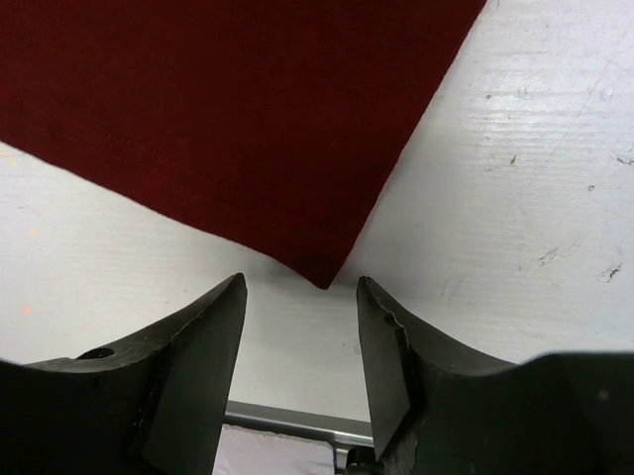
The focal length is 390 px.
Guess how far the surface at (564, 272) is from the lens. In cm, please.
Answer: 13.1
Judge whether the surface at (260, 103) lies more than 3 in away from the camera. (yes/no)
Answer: Yes.
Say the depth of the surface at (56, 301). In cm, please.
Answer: 19.9
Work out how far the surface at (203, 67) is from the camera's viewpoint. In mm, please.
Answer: 118
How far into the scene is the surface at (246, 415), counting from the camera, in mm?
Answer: 216
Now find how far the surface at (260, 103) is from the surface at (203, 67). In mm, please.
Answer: 20
